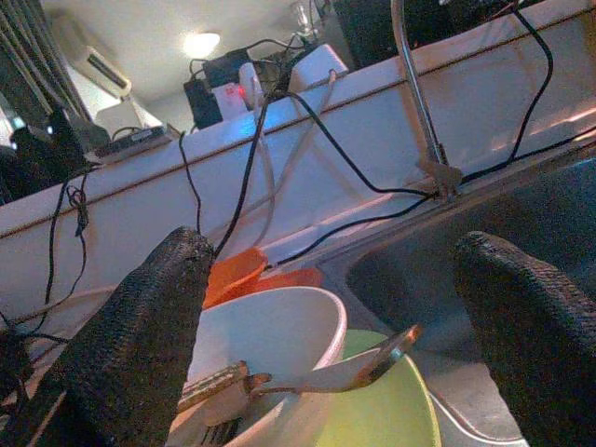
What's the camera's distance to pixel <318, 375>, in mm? 138 mm.
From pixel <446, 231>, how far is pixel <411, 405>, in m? 0.385 m.
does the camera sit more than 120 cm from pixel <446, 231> No.
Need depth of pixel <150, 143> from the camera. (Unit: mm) 511 mm.
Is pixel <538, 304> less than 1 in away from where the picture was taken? No.
